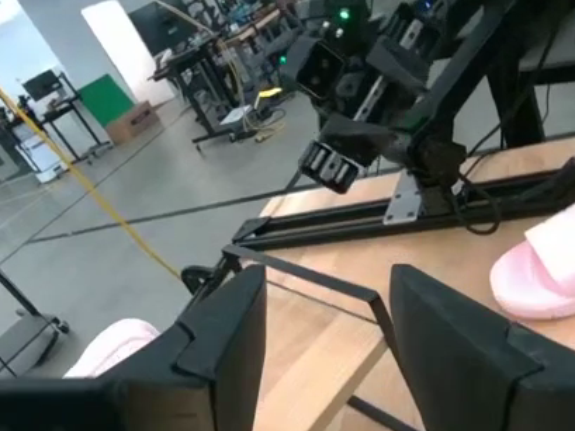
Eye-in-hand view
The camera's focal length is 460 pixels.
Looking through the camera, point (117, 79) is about 5.99 metres away.
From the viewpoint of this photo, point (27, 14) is 5.46 metres away.
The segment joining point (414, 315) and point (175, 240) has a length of 3.16 metres.
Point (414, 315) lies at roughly 0.09 metres from the camera.
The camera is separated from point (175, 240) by 3.15 metres.
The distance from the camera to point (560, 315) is 0.42 metres.
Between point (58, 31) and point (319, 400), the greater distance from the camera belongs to point (58, 31).
